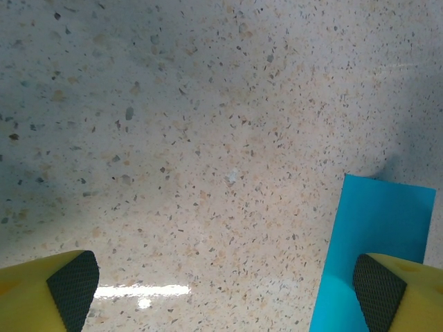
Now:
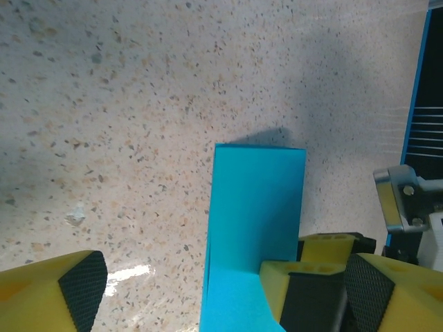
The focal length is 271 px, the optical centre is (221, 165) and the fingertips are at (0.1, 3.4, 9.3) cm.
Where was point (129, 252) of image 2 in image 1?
[255, 223]
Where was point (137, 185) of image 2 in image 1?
[273, 166]
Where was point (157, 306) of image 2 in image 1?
[262, 282]
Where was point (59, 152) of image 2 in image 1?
[233, 124]
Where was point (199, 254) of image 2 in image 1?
[301, 247]
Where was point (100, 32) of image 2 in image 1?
[276, 39]
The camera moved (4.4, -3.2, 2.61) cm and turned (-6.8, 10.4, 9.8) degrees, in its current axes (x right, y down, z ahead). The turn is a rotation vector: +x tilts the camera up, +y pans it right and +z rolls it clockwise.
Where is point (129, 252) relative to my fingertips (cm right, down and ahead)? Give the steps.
Match in image 1: (255, 223)
Lens distortion: small
Without the rotation = (255, 223) rotated by (6.8, -10.4, -9.8) degrees = (212, 187)
Shift in x = 212 - 129 = 83 px
Pixels from centre = 212 - 221 = -9 px
Depth = (focal length * move right - pixels from centre * move ahead) / shift = (271 * 4.4 - (-9) * 2.61) / 83 = (1192.4 - (-23.49)) / 83 = 1215.89 / 83 = 14.6 cm
Right of the camera = (x - centre x) * depth / focal length = (129 - 221) * 14.6 / 271 = -5.0 cm
Down from the camera = (y - centre y) * depth / focal length = (252 - 165) * 14.6 / 271 = 4.7 cm
Offset = (right, down, depth) - fingertips = (-5.0, 4.7, 14.6) - (0.1, 3.4, 9.3) = (-5.1, 1.3, 5.3) cm
Between the fingers? no
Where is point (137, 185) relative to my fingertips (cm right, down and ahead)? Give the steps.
Match in image 1: (273, 166)
Lens distortion: small
Without the rotation = (273, 166) rotated by (6.8, -10.4, -9.8) degrees = (220, 129)
Shift in x = 220 - 137 = 83 px
Pixels from centre = 220 - 221 = -1 px
Depth = (focal length * move right - pixels from centre * move ahead) / shift = (271 * 4.4 - (-1) * 2.61) / 83 = (1192.4 - (-2.61)) / 83 = 1195.01 / 83 = 14.4 cm
Right of the camera = (x - centre x) * depth / focal length = (137 - 221) * 14.4 / 271 = -4.5 cm
Down from the camera = (y - centre y) * depth / focal length = (185 - 165) * 14.4 / 271 = 1.1 cm
Offset = (right, down, depth) - fingertips = (-4.5, 1.1, 14.4) - (0.1, 3.4, 9.3) = (-4.6, -2.3, 5.1) cm
Between the fingers? no
